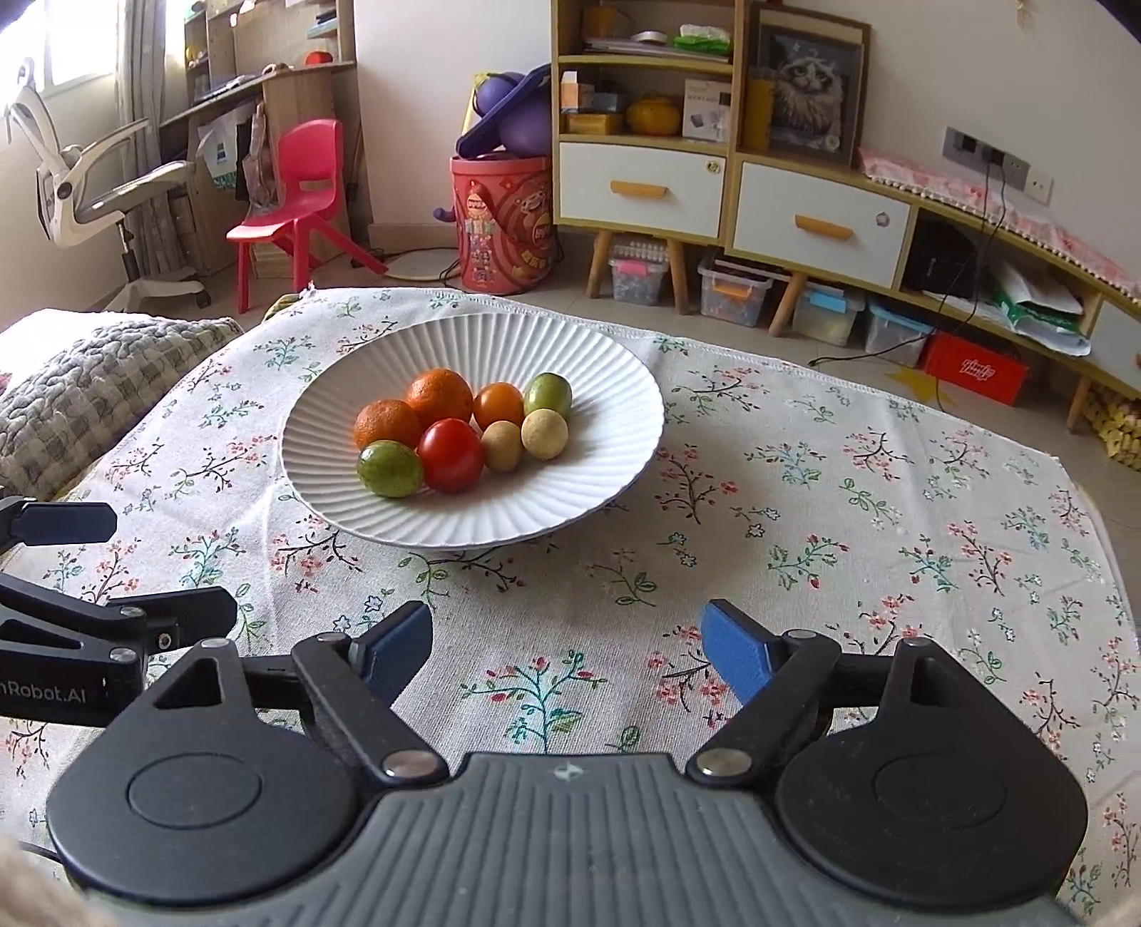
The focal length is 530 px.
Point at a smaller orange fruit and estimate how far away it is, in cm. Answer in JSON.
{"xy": [497, 403], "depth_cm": 29.4}
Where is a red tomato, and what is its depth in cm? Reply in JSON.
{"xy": [449, 448], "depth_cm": 25.6}
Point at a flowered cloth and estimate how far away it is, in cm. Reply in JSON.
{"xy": [853, 513], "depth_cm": 27.8}
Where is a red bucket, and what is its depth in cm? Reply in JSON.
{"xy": [505, 229], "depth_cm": 114.3}
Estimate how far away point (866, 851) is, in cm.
3.7
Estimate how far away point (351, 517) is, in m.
0.219
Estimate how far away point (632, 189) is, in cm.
97.8
